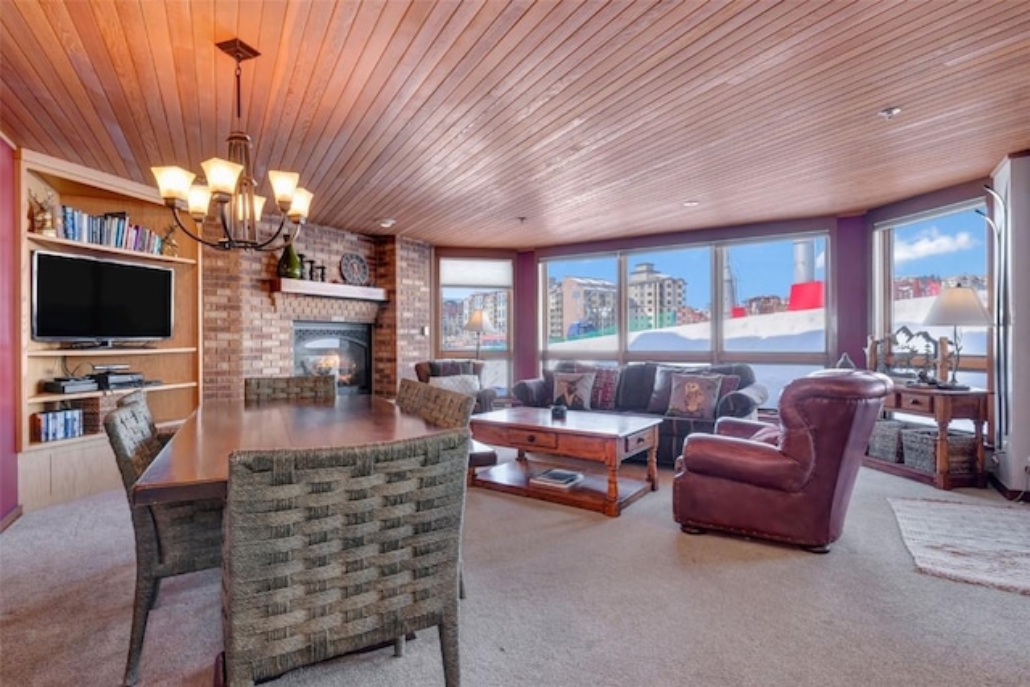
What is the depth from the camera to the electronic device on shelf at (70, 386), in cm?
374.4
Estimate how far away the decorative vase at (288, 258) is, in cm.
531.2
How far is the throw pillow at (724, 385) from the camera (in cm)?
469.9
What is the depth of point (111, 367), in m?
4.148
